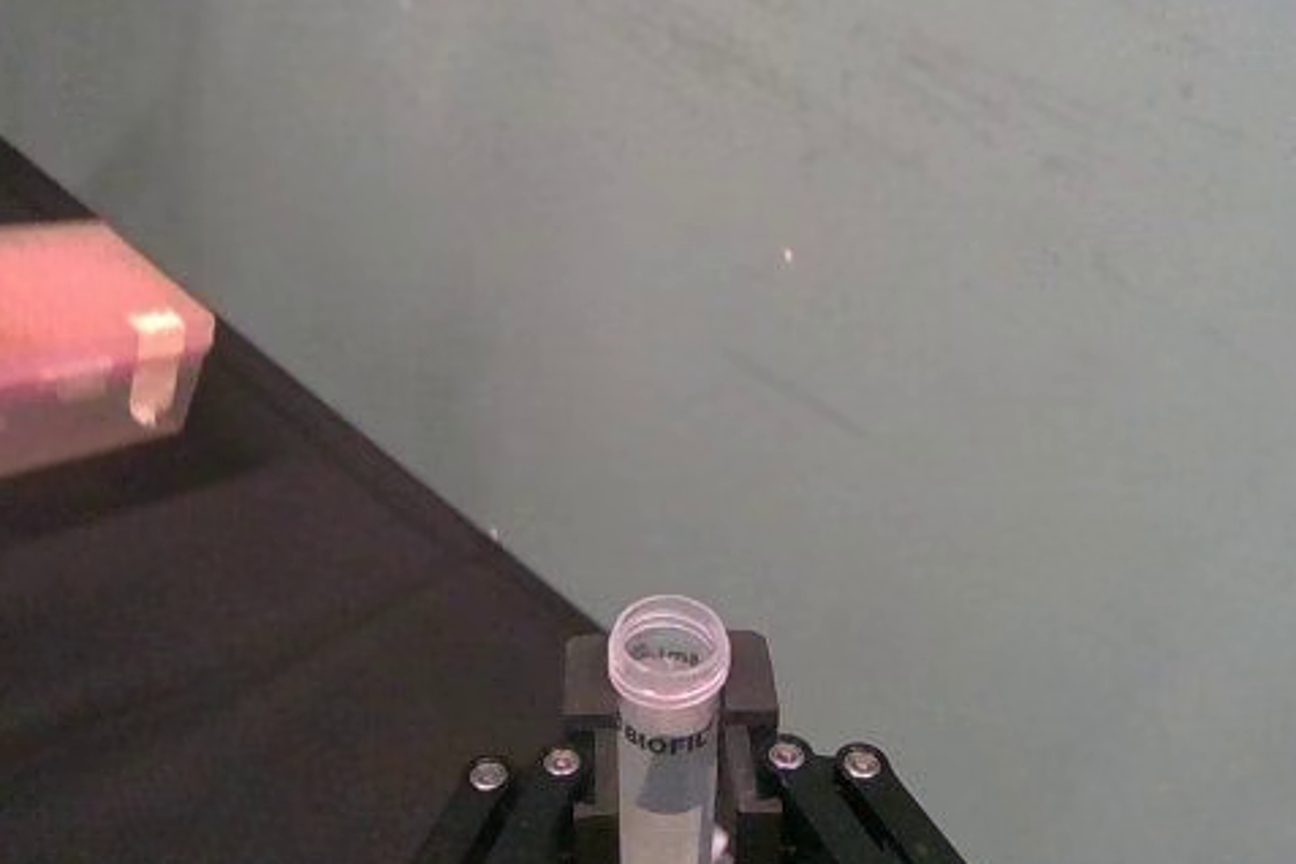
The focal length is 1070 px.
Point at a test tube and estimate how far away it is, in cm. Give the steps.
Location: (667, 642)
Opposite edges: (618, 740), (715, 740)
Apparent size = 715 − 618 = 97 px
Physical size ≈ 1.3 cm
Depth = focal length × physical size / apparent size = 1070 × 1.3 / 97 = 14.3 cm
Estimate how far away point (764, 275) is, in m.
0.753
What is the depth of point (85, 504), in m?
0.381
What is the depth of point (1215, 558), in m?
0.629
